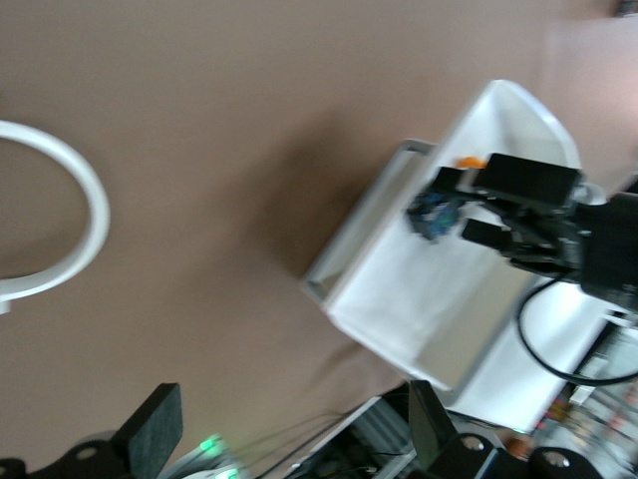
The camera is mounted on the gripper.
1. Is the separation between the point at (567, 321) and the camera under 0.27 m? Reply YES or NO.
NO.
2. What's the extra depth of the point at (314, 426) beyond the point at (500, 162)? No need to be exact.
0.49 m.
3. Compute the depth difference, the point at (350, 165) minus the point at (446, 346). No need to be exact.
0.11 m.
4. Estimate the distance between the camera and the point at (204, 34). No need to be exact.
0.38 m.
